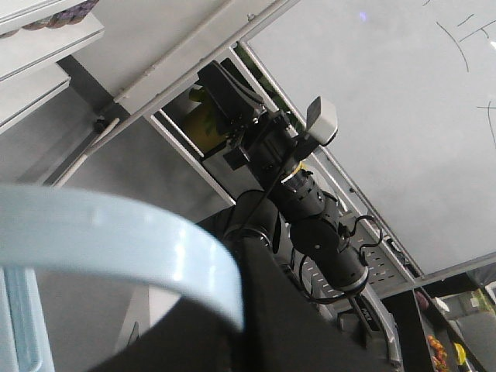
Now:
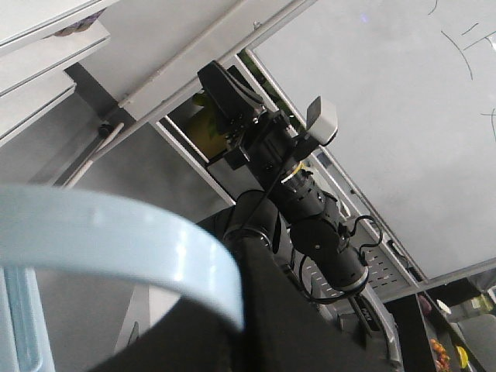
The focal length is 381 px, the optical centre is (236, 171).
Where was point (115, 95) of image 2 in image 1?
[111, 90]
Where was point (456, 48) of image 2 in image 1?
[452, 40]
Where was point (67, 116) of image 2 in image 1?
[61, 111]
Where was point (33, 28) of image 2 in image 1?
[19, 13]
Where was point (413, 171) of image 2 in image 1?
[409, 165]
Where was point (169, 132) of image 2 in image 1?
[164, 127]
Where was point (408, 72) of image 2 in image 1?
[403, 64]
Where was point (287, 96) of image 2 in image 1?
[284, 91]
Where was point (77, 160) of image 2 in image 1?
[71, 155]
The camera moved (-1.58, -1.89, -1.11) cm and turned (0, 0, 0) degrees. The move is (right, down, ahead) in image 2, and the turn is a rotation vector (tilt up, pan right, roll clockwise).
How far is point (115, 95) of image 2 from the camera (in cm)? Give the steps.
Same point in image 1: (111, 90)
Lens distortion: small
Corrected for the turn = (111, 90) rotated by (0, 0, 0) degrees = (111, 90)
Shift in y = 90 − 95 = -5 px, too small to triangulate
Depth ≈ 163.7 cm
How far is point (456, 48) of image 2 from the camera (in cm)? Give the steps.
Same point in image 1: (452, 40)
Lens distortion: small
Corrected for the turn = (452, 40) rotated by (0, 0, 0) degrees = (452, 40)
Shift in y = 40 − 48 = -8 px, too small to triangulate
Depth ≈ 103.6 cm
